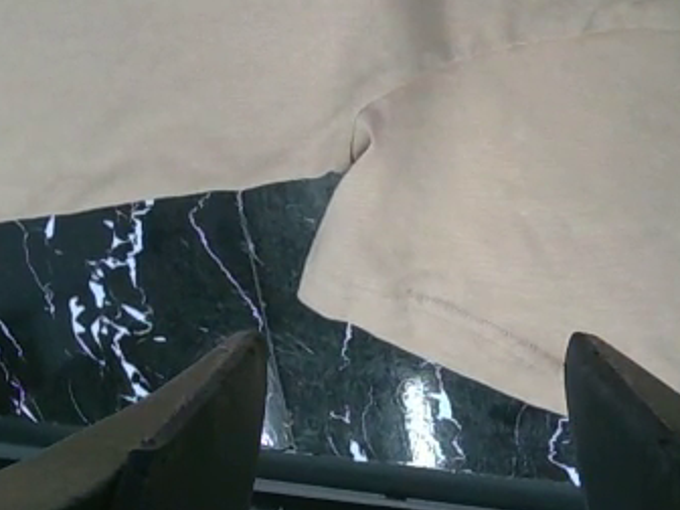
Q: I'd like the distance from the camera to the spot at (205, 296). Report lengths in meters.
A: That's 0.36 meters.
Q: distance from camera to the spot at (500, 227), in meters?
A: 0.29 meters from the camera.
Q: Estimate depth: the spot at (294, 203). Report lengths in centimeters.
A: It's about 32 centimeters away.
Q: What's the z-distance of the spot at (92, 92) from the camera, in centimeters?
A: Approximately 33 centimeters.
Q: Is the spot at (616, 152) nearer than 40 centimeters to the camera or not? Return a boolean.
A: True
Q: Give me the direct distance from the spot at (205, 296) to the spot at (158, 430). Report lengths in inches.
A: Best guess: 11 inches.
